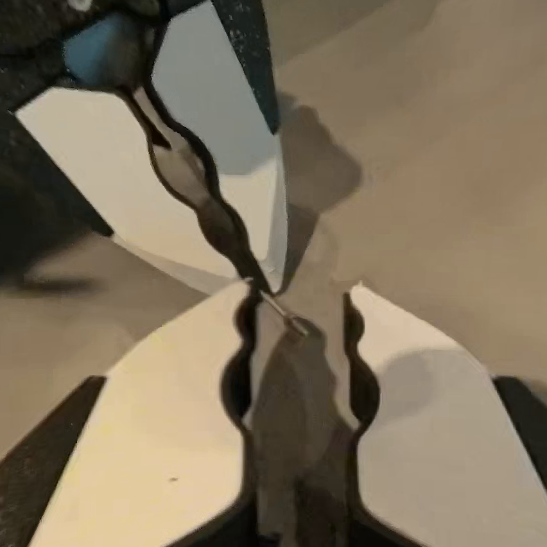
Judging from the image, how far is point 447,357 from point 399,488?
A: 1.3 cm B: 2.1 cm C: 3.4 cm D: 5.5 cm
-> C
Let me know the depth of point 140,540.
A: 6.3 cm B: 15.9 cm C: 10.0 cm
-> A
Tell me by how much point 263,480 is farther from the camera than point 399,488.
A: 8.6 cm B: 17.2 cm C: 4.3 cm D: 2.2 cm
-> A
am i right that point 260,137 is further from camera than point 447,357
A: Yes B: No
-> A
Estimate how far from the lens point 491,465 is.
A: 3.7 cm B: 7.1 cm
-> B
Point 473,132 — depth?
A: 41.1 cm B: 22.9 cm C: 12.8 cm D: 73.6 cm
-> B
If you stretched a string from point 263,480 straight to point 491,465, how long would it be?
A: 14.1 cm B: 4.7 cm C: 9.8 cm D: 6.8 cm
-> C
